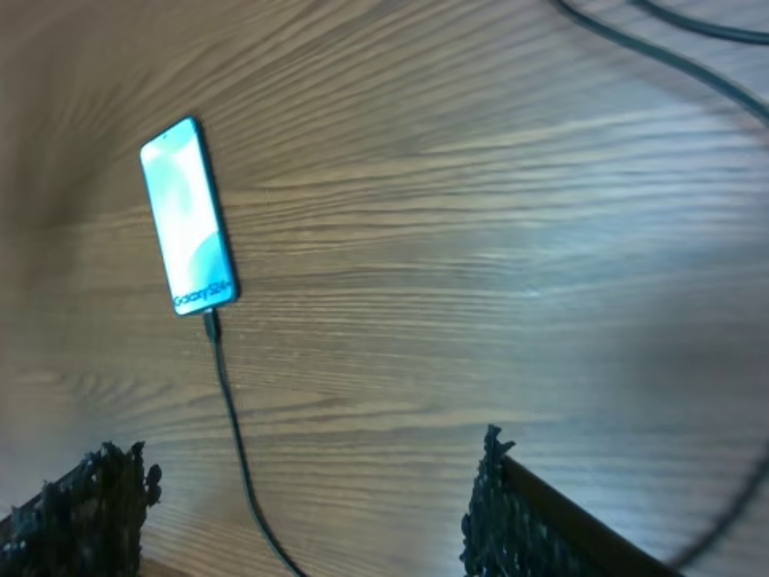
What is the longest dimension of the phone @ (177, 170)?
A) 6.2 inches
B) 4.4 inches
A)
